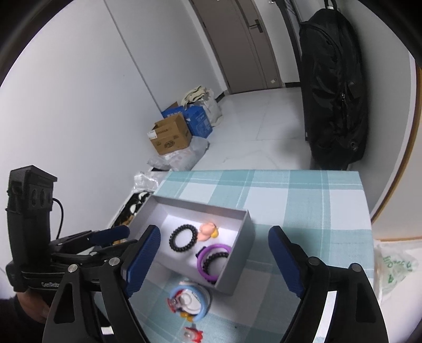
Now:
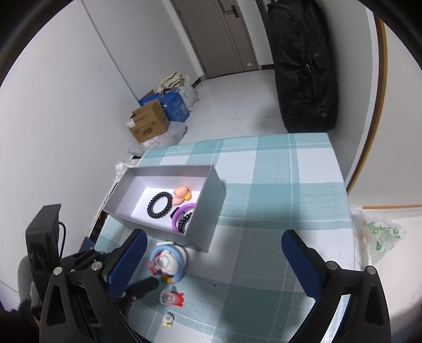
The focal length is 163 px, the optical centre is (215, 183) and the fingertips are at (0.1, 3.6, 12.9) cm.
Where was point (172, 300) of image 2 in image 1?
[191, 337]
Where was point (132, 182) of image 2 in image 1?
[154, 209]
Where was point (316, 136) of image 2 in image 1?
[348, 175]
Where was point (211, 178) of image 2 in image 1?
[245, 225]
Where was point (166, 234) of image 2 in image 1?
[189, 273]
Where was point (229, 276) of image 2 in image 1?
[252, 320]
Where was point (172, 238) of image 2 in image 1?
[196, 279]
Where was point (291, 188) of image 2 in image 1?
[321, 234]
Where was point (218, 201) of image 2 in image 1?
[247, 245]
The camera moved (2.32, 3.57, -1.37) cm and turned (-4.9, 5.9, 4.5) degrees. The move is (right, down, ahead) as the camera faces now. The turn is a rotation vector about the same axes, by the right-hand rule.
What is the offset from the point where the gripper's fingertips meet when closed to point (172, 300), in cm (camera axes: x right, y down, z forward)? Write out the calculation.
Same point in image 1: (191, 337)
Lens distortion: too large to triangulate
Estimated depth ≈ 15.3 cm
Right of the camera ≈ -5.1 cm
Down from the camera ≈ 14.0 cm
From the fingertips = (right, down, depth) - fingertips = (-5.1, 14.0, 15.3) - (0.1, 3.6, 12.9) = (-5.2, 10.4, 2.4) cm
Would the fingertips close on that exact spot? no
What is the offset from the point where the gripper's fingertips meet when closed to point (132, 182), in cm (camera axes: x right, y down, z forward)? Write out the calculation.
Same point in image 1: (154, 209)
Lens distortion: too large to triangulate
Estimated depth ≈ 28.5 cm
Right of the camera ≈ -15.8 cm
Down from the camera ≈ -0.1 cm
From the fingertips = (right, down, depth) - fingertips = (-15.8, -0.1, 28.5) - (0.1, 3.6, 12.9) = (-15.9, -3.7, 15.6) cm
Would the fingertips close on that exact spot? no
